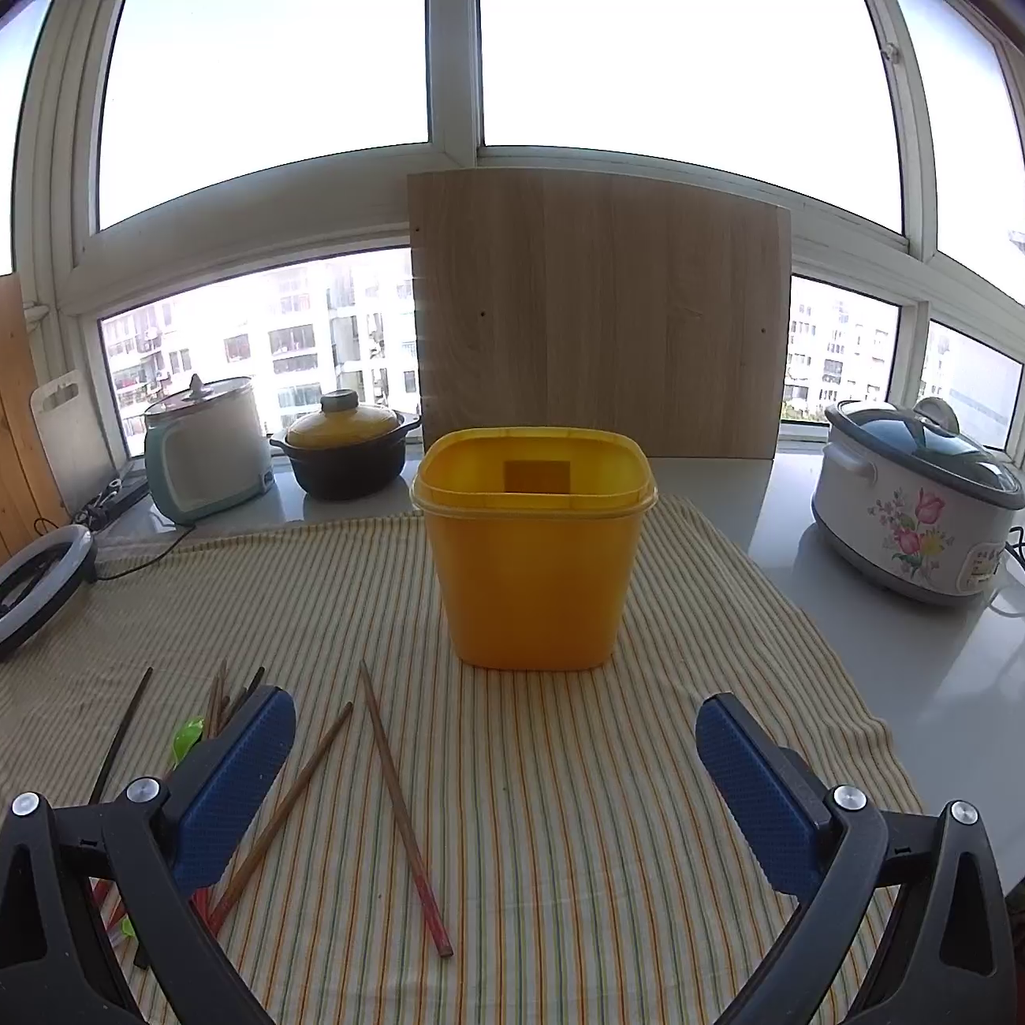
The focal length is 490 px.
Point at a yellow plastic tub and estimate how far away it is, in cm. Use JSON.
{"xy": [534, 514], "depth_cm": 25.1}
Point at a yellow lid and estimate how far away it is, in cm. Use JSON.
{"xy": [341, 421], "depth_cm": 55.9}
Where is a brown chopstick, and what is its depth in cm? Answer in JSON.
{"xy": [437, 930], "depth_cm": 18.1}
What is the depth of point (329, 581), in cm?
43.7
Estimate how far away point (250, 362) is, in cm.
68.3
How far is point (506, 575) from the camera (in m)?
0.283
